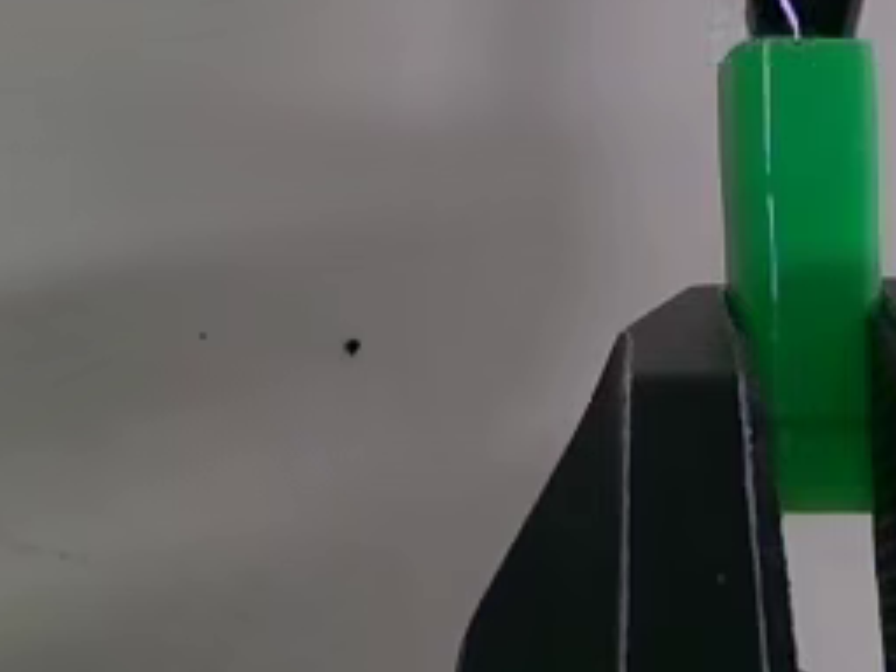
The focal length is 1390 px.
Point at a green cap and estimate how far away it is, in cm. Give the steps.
Position in the image: (803, 239)
Edge pixels: (799, 40), (799, 512)
Size in pixels = 512 − 40 = 472 px
Physical size ≈ 3.4 cm
Distance = focal length × physical size ÷ size in pixels = 1390 × 3.4 ÷ 472 = 10.0 cm
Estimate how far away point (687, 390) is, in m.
0.078
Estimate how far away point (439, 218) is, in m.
0.153
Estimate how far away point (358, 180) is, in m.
0.149
